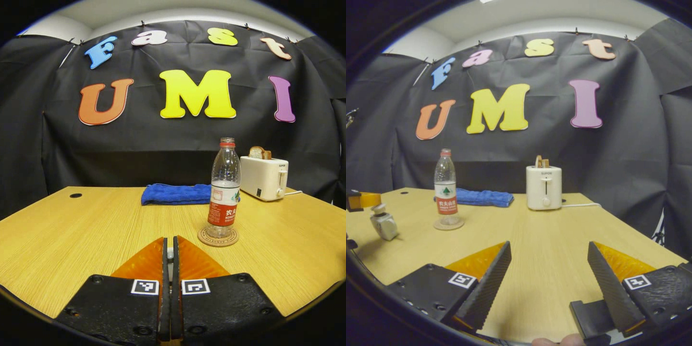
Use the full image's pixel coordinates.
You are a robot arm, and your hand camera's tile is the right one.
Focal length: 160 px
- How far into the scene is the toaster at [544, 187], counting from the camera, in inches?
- 20.3 inches
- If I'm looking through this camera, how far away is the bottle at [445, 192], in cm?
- 37.8 centimetres
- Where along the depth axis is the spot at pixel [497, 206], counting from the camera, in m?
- 0.599 metres
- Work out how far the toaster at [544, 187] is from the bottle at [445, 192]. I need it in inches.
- 12.4 inches
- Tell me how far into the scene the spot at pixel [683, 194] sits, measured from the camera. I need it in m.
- 0.370 metres
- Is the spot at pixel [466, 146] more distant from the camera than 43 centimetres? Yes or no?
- yes
